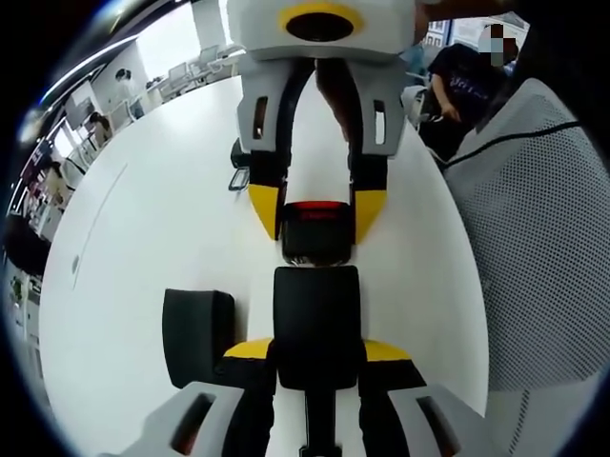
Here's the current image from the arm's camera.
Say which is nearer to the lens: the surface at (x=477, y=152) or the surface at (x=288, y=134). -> surface at (x=288, y=134)
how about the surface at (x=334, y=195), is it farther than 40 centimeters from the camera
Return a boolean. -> false
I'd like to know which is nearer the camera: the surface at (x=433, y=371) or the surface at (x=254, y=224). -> surface at (x=433, y=371)
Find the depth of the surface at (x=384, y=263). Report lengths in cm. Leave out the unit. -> 15.3
